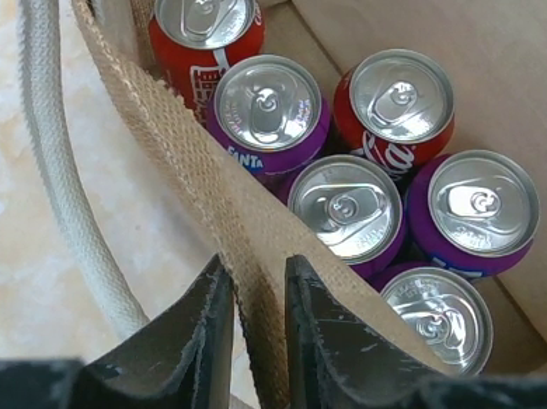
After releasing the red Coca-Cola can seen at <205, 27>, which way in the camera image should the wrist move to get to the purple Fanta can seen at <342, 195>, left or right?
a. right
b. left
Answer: a
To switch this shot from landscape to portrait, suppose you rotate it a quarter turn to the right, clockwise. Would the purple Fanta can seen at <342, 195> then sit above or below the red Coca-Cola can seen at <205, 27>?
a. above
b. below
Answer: b
